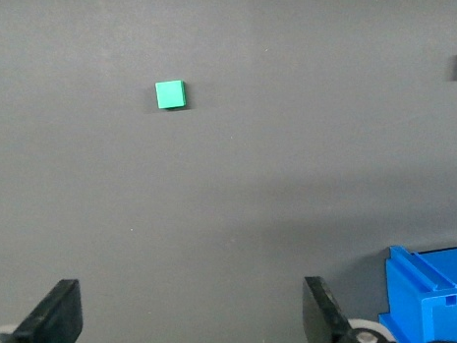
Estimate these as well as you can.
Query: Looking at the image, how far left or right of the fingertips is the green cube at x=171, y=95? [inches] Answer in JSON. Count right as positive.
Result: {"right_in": -2.2}
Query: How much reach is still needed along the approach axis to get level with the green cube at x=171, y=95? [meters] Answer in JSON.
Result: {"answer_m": 0.388}
